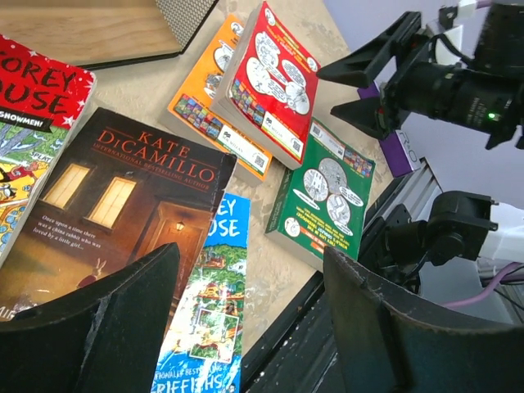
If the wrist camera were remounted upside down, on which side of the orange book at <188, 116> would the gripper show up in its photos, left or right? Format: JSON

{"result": "left"}

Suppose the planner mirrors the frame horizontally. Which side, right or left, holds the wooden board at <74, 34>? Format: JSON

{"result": "right"}

